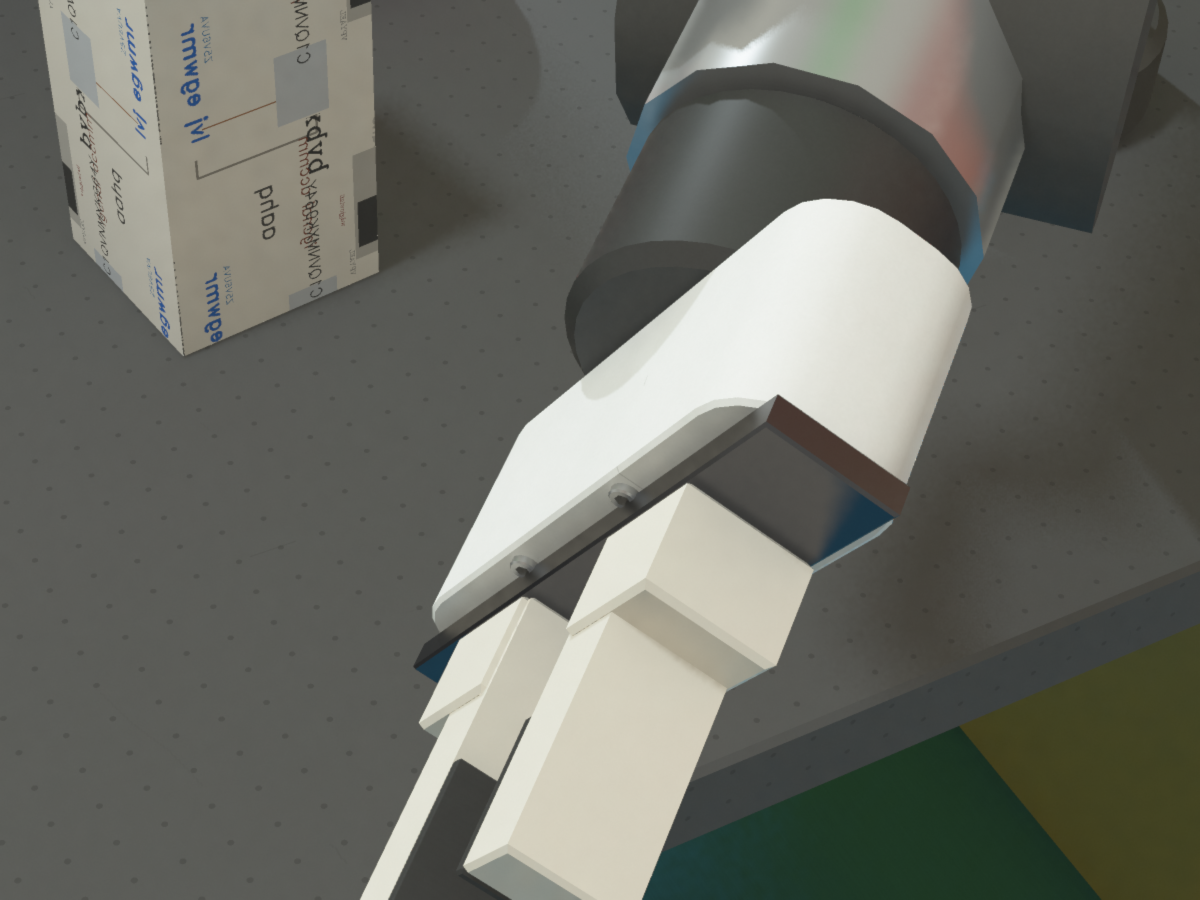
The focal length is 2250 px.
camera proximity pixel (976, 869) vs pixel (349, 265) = pixel (349, 265)
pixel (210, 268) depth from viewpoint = 662 millimeters
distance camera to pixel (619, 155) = 760 millimeters
